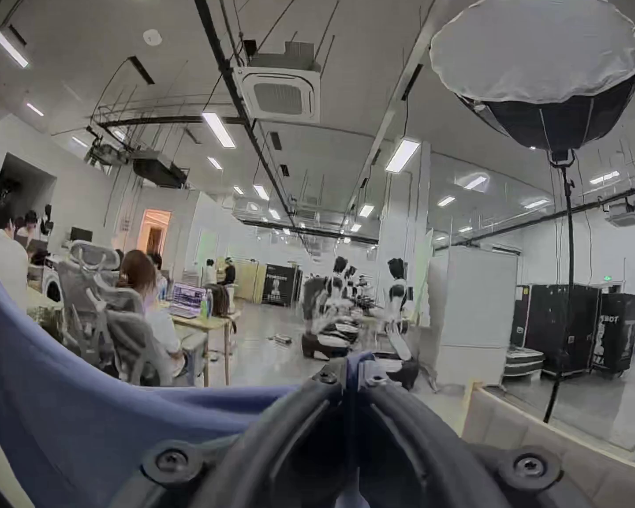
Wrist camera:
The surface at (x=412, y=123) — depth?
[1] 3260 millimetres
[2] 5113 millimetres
[2] 5113 millimetres
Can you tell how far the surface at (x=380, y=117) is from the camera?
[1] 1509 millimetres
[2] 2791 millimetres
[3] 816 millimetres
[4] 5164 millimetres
[4] 5164 millimetres
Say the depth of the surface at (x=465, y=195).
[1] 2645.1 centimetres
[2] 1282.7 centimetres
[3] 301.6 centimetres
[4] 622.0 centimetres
[4] 622.0 centimetres
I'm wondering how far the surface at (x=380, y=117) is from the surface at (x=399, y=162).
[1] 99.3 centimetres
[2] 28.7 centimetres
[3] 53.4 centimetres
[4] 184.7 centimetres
[4] 184.7 centimetres
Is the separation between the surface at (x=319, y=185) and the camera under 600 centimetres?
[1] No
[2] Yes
[1] No
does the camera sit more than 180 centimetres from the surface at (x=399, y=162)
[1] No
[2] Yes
[2] Yes
